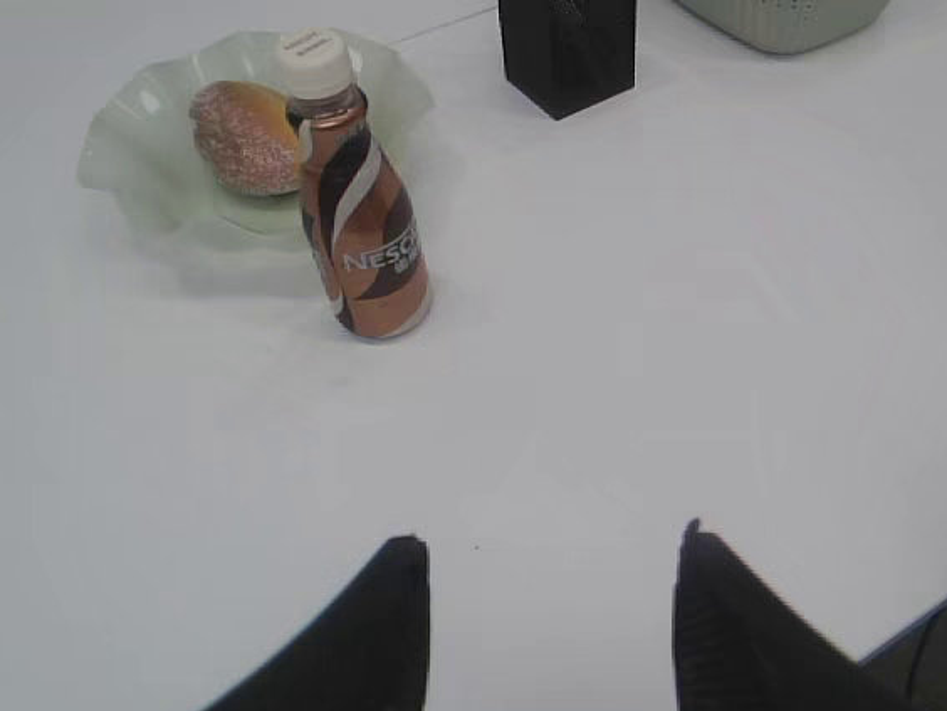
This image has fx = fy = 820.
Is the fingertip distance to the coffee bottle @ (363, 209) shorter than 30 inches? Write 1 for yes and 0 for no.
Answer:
1
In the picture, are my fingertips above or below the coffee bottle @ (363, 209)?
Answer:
below
